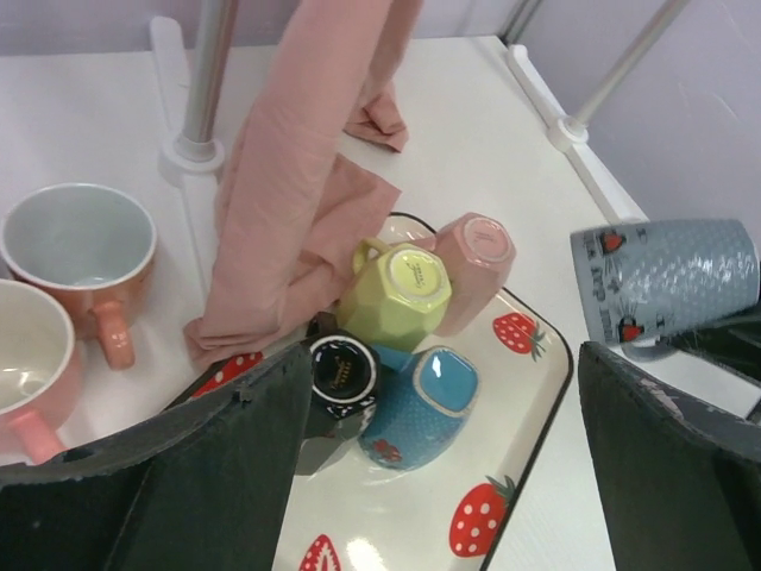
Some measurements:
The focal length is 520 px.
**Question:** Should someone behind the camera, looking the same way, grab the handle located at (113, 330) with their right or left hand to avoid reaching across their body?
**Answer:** Left.

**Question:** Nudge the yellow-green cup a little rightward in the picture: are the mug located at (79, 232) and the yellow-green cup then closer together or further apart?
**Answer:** Further apart.

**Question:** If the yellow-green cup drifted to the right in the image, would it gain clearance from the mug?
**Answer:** Yes.

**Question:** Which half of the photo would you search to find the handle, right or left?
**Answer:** Left.

